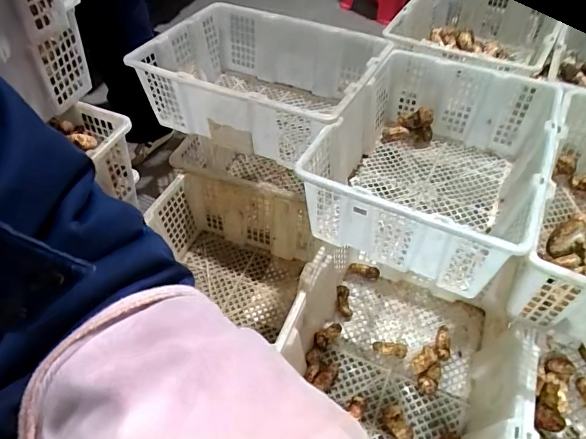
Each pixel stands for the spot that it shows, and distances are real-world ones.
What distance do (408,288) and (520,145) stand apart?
39.0 centimetres

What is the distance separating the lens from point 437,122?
0.98 m

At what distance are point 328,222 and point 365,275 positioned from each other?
0.796 feet

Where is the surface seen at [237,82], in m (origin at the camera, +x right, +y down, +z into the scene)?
(-0.150, -0.370, 1.145)

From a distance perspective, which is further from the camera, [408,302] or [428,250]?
[408,302]

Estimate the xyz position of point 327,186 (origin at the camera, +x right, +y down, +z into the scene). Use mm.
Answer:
(52, -50, 648)

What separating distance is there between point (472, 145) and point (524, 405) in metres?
0.57

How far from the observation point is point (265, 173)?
1.14 metres

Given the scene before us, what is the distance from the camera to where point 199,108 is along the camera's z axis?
87.7 cm

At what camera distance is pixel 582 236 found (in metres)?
0.71

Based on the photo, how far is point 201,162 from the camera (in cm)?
103.6

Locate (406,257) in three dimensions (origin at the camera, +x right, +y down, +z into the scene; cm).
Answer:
(18.3, 6.1, 68.5)

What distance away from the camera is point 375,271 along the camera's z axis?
3.015 feet

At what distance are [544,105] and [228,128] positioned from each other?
0.63 meters

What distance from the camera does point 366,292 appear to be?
90.2cm

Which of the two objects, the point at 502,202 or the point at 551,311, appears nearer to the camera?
the point at 551,311

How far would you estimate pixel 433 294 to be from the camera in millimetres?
903

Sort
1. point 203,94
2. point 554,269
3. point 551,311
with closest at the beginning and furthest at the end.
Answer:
point 554,269 < point 551,311 < point 203,94

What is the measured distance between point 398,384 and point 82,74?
0.81 metres

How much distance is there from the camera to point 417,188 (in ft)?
2.81

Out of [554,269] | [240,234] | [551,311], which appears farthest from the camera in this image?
[240,234]

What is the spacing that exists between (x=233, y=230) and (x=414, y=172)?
42.4 cm
